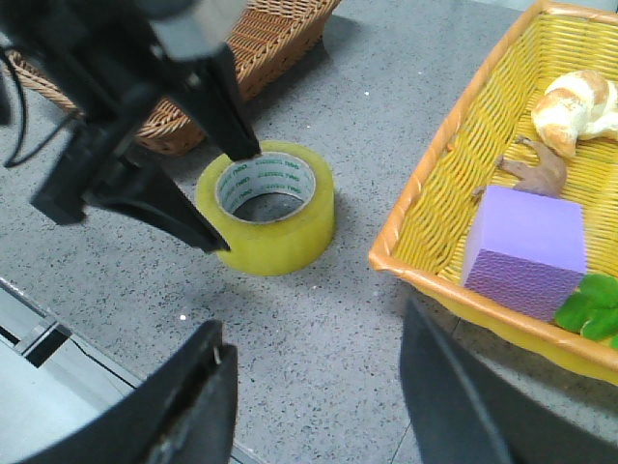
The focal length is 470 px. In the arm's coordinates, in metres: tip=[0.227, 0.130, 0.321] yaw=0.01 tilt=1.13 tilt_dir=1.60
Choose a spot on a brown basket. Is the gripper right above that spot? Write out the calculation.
Brown basket: at (291, 31)
Spot straight below the gripper: below the image
Gap right in the image ≈ -0.024 m
Gap up in the image ≈ 0.434 m
Image right, in the arm's axes = (cos(yaw), sin(yaw)) = (cos(0.01), sin(0.01)) = (1.000, 0.010)
Image up, in the arm's axes = (-sin(yaw), cos(yaw)) = (-0.010, 1.000)
Move = gap right * image right + gap up * image up = -0.024 * (1.000, 0.010) + 0.434 * (-0.010, 1.000) = (-0.028, 0.434) m
Target = tip + move = (0.227, 0.130) + (-0.028, 0.434) = (0.199, 0.564) m
Length of the move = sqrt((-0.028)^2 + 0.434^2) = 0.435 m
Lined up (within 0.02 m)? 0.435 >= 0.02, so no
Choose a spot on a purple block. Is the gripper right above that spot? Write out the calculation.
Purple block: at (524, 261)
Spot straight below the gripper: below the image
Gap right in the image ≈ 0.119 m
Gap up in the image ≈ 0.123 m
Image right, in the arm's axes = (cos(yaw), sin(yaw)) = (cos(0.01), sin(0.01)) = (1.000, 0.010)
Image up, in the arm's axes = (-sin(yaw), cos(yaw)) = (-0.010, 1.000)
Move = gap right * image right + gap up * image up = 0.119 * (1.000, 0.010) + 0.123 * (-0.010, 1.000) = (0.118, 0.124) m
Target = tip + move = (0.227, 0.130) + (0.118, 0.124) = (0.345, 0.254) m
Length of the move = sqrt(0.118^2 + 0.124^2) = 0.171 m
Lined up (within 0.02 m)? 0.171 >= 0.02, so no
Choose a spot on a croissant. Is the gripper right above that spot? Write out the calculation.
Croissant: at (577, 108)
Spot straight below the gripper: below the image
Gap right in the image ≈ 0.224 m
Gap up in the image ≈ 0.298 m
Image right, in the arm's axes = (cos(yaw), sin(yaw)) = (cos(0.01), sin(0.01)) = (1.000, 0.010)
Image up, in the arm's axes = (-sin(yaw), cos(yaw)) = (-0.010, 1.000)
Move = gap right * image right + gap up * image up = 0.224 * (1.000, 0.010) + 0.298 * (-0.010, 1.000) = (0.221, 0.300) m
Target = tip + move = (0.227, 0.130) + (0.221, 0.300) = (0.448, 0.430) m
Length of the move = sqrt(0.221^2 + 0.300^2) = 0.373 m
Lined up (within 0.02 m)? 0.373 >= 0.02, so no
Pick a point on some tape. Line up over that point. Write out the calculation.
Tape: at (277, 246)
Spot straight below the gripper: below the image
Gap right in the image ≈ -0.035 m
Gap up in the image ≈ 0.175 m
Image right, in the arm's axes = (cos(yaw), sin(yaw)) = (cos(0.01), sin(0.01)) = (1.000, 0.010)
Image up, in the arm's axes = (-sin(yaw), cos(yaw)) = (-0.010, 1.000)
Move = gap right * image right + gap up * image up = -0.035 * (1.000, 0.010) + 0.175 * (-0.010, 1.000) = (-0.037, 0.175) m
Target = tip + move = (0.227, 0.130) + (-0.037, 0.175) = (0.190, 0.305) m
Length of the move = sqrt((-0.037)^2 + 0.175^2) = 0.179 m
Lined up before the move (within 0.02 m)? 0.179 >= 0.02, so no
